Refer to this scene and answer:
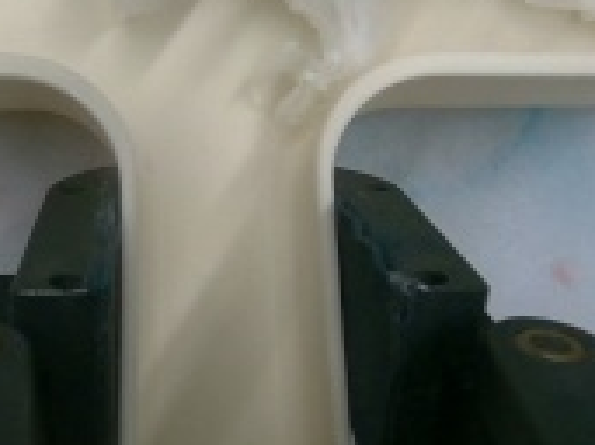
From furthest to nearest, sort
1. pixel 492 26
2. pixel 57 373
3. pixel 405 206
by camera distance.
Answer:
pixel 492 26
pixel 405 206
pixel 57 373

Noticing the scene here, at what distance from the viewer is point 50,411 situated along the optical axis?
0.066m

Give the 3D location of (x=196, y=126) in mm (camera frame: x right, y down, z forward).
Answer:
(-14, -13, 101)

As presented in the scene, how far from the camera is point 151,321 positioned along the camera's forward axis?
96 mm

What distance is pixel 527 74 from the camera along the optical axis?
95 mm

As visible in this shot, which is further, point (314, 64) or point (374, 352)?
point (314, 64)

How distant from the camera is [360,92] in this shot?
0.306 ft

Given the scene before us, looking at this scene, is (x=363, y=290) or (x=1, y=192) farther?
(x=1, y=192)

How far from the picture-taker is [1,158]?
109mm

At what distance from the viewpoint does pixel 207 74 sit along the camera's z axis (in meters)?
0.103

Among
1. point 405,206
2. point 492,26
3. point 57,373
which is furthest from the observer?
point 492,26

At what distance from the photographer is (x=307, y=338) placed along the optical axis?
0.328 feet

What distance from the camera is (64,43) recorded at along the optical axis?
0.332ft

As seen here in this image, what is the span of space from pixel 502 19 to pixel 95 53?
0.185ft

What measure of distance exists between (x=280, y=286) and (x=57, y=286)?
0.038 meters

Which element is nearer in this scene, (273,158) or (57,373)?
(57,373)

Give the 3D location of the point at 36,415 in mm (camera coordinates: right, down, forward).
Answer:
(-21, 16, 59)

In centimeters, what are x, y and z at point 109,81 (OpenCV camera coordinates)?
(-2.6, -1.9, 10.1)

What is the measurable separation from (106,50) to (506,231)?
66 millimetres

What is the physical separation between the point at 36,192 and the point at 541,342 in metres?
0.073

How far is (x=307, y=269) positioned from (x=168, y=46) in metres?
0.035

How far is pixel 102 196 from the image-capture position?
8.5 cm
